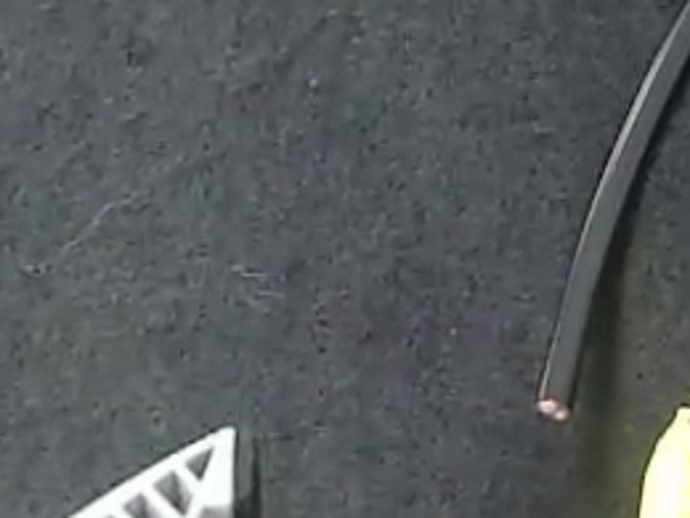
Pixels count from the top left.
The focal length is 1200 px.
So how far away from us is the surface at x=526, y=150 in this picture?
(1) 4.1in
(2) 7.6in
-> 2
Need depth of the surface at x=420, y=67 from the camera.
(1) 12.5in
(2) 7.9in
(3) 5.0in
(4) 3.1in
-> 2
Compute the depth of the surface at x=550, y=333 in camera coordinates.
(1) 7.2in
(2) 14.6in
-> 1
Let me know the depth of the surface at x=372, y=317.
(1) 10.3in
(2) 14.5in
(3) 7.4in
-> 3
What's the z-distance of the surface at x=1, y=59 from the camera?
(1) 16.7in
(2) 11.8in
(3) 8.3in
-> 3
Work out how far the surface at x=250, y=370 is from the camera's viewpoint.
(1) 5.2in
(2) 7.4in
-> 2
